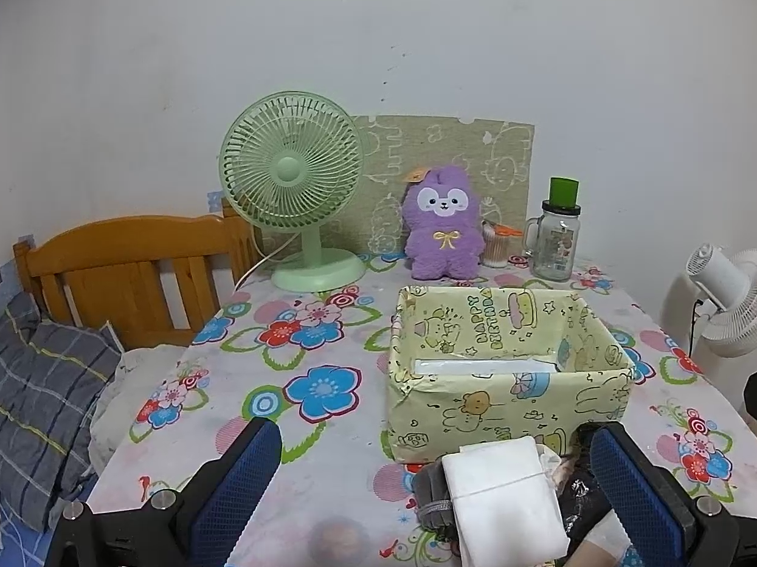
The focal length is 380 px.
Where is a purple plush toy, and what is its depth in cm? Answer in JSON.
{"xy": [445, 242], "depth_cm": 63.9}
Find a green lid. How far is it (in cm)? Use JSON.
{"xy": [563, 189], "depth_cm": 61.0}
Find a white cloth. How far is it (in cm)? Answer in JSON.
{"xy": [503, 494], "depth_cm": 21.6}
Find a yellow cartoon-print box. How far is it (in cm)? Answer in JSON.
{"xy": [438, 414], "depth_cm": 27.0}
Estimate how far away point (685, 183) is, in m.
0.74
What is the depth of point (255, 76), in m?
0.58
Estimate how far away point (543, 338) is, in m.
0.41
